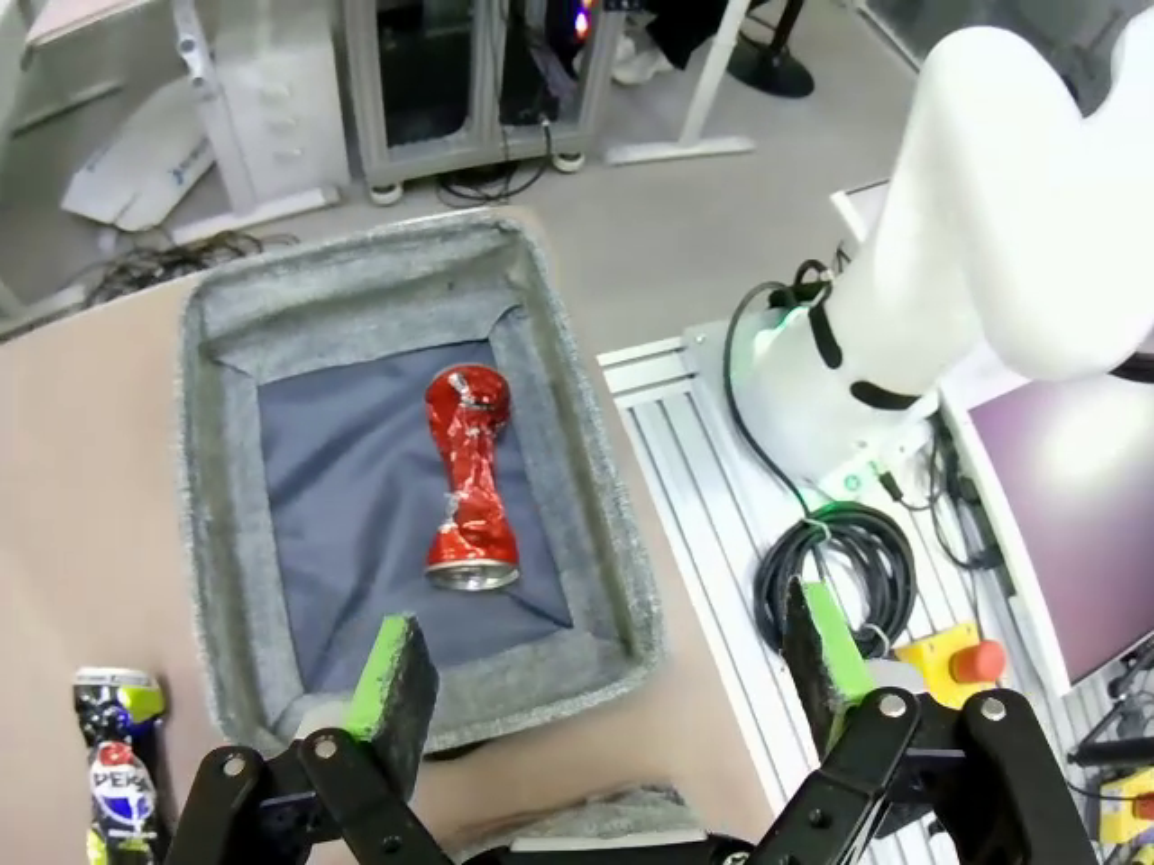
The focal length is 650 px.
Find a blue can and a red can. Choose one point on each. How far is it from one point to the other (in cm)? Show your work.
Blue can: pixel (110, 793), depth: about 25.3 cm
Red can: pixel (469, 478), depth: about 35.7 cm
Gap in the image plane: about 26.0 cm
Depth gap = 35.7 - 25.3 = 10.4 cm
Distance = sqrt(gap in the image plane^2 + depth gap^2) = sqrt(26.0^2 + 10.4^2) = 28.0 cm
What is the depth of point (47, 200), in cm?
138.0
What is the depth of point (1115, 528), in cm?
53.3
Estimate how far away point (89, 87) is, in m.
1.576
